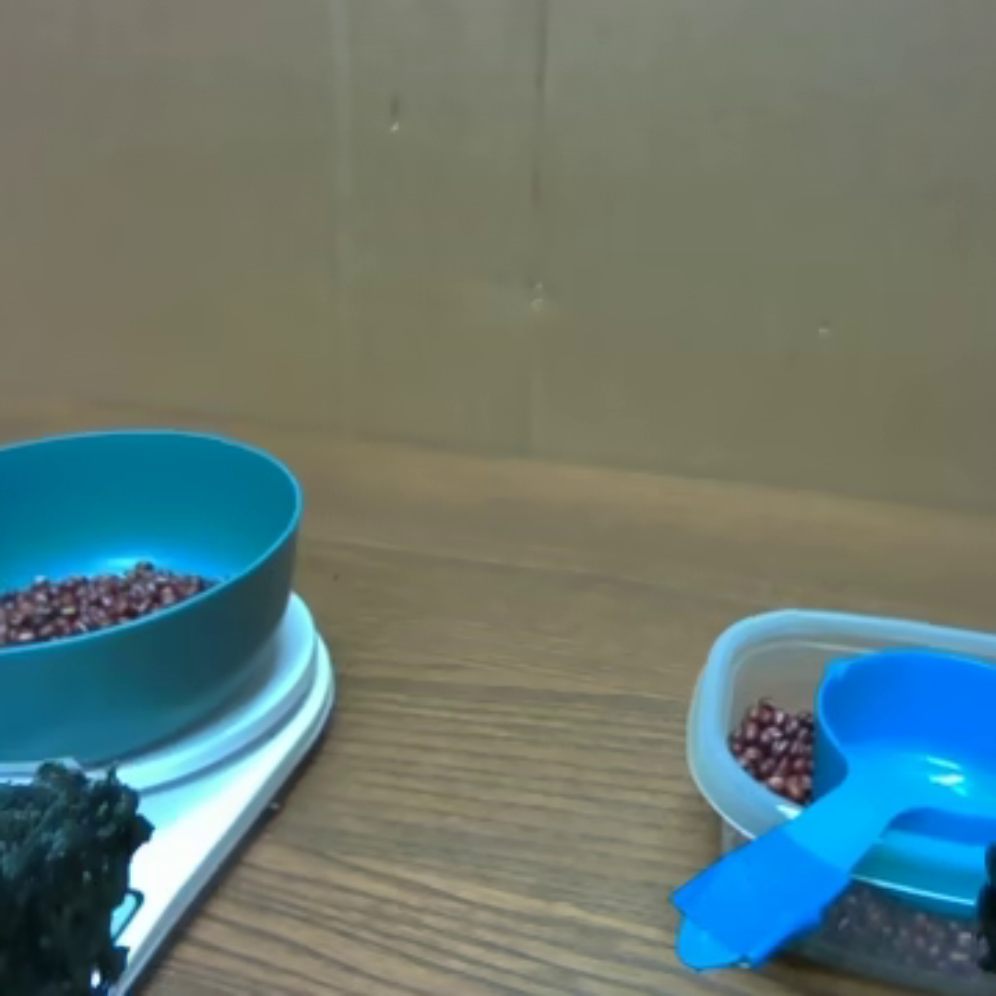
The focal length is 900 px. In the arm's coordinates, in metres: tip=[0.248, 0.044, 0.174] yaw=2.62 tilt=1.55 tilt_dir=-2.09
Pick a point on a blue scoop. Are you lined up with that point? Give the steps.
Blue scoop: at (936, 720)
Spot straight below the gripper: below the picture
Error right in the picture ≈ 0.138 m
Error up in the picture ≈ 0.184 m
Picture right, in the arm's axes = (cos(yaw), sin(yaw)) = (cos(2.62), sin(2.62)) = (-0.867, 0.498)
Picture up, in the arm's axes = (-sin(yaw), cos(yaw)) = (-0.498, -0.867)
Move = error right * picture right + error up * picture up = 0.138 * (-0.867, 0.498) + 0.184 * (-0.498, -0.867) = (-0.211, -0.091) m
Goal = tip + move = (0.248, 0.044) + (-0.211, -0.091) = (0.037, -0.047) m
Distance to move = sqrt((-0.211)^2 + (-0.091)^2) = 0.230 m
Lined up (within 0.02 m)? 0.230 >= 0.02, so no
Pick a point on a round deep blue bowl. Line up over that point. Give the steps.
Round deep blue bowl: at (87, 502)
Spot straight below the gripper: below the picture
Error right in the picture ≈ -0.209 m
Error up in the picture ≈ 0.281 m
Picture right, in the arm's axes = (cos(yaw), sin(yaw)) = (cos(2.62), sin(2.62)) = (-0.867, 0.498)
Picture up, in the arm's axes = (-sin(yaw), cos(yaw)) = (-0.498, -0.867)
Move = error right * picture right + error up * picture up = -0.209 * (-0.867, 0.498) + 0.281 * (-0.498, -0.867) = (0.041, -0.348) m
Goal = tip + move = (0.248, 0.044) + (0.041, -0.348) = (0.289, -0.304) m
Distance to move = sqrt(0.041^2 + (-0.348)^2) = 0.350 m
Lined up before moving (within 0.02 m)? 0.350 >= 0.02, so no
